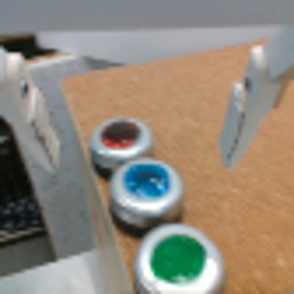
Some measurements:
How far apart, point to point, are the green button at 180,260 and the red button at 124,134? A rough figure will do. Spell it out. one hundred fifty-six millimetres
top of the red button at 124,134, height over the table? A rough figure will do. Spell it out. forty-one millimetres
